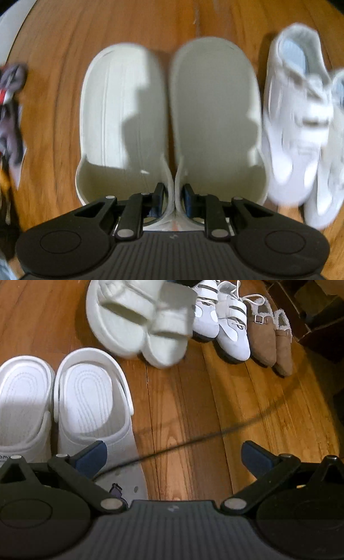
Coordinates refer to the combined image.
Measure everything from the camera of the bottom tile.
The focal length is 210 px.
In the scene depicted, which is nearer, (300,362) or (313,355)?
(300,362)

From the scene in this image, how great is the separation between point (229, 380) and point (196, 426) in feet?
0.50

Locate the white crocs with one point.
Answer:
(22,400)

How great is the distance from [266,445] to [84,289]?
0.51 metres

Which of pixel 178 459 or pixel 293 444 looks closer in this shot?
pixel 178 459

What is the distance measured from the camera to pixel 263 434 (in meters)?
0.43

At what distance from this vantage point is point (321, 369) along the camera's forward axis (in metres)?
0.81

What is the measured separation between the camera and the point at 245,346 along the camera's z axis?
1.456 ft

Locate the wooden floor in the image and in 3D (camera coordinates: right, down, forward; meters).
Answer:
(29, 289), at (-0.282, -0.245, 0.280)

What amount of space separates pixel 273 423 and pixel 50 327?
0.51m

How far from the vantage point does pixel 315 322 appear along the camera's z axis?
0.69 meters

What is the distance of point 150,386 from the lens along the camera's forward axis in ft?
1.11

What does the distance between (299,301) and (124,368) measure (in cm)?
99.3

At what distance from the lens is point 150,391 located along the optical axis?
13.17 inches

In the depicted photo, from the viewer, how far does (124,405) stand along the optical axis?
0.740 feet

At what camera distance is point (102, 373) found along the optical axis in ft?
0.78

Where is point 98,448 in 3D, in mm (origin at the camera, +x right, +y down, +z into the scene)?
(-44, 18, 122)

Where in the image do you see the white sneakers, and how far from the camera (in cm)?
[222, 314], 43.6 cm

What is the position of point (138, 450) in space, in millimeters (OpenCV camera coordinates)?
(-46, 44, 292)

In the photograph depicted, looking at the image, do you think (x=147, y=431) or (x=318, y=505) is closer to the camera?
(x=318, y=505)
